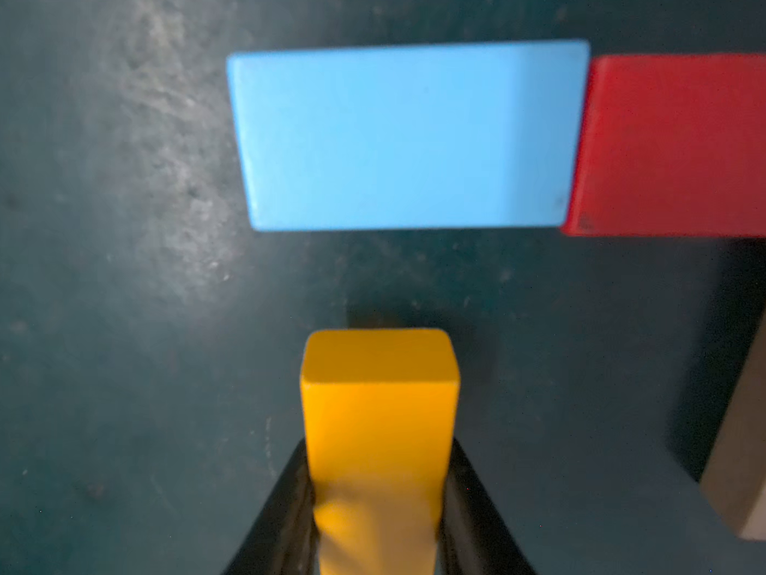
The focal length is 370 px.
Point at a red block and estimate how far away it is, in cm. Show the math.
Pixel: (728, 144)
Opposite edges: (722, 54), (722, 235)
Span in pixels = 235 - 54 = 181 px
Real span ≈ 3.0 cm
Distance from the camera = focal length · real span / span in pixels = 370 · 3.0 / 181 = 6.1 cm
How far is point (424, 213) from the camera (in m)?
0.070
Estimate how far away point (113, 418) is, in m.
0.107
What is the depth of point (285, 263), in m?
0.089
